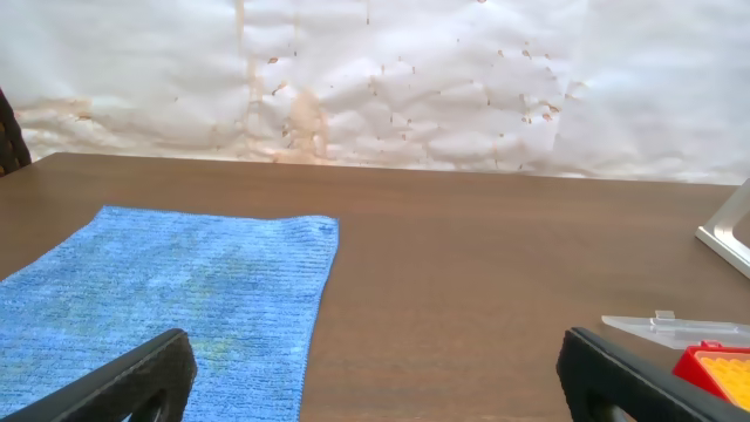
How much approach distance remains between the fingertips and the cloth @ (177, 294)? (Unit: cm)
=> 20 centimetres
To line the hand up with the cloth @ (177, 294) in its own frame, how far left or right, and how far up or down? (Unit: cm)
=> 19 centimetres to the left / 15 centimetres down
